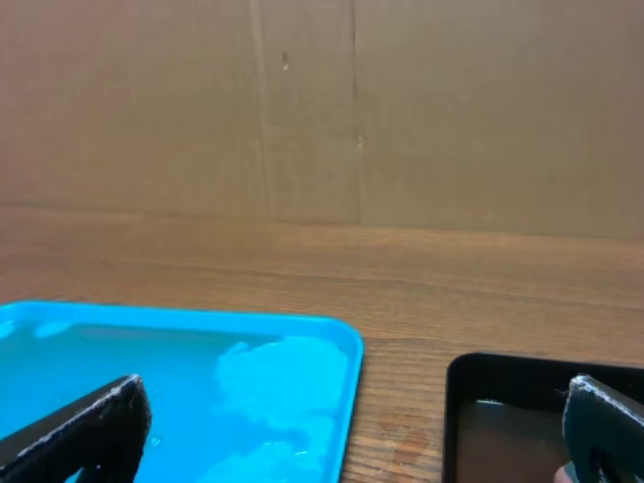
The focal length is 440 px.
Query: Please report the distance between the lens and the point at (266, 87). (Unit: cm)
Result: 61.2
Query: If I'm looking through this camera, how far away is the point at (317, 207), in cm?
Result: 66.5
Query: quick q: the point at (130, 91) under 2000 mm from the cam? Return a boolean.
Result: true
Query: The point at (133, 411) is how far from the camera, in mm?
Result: 93
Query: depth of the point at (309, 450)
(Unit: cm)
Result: 30.0
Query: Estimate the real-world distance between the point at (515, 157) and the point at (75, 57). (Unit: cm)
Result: 66.4
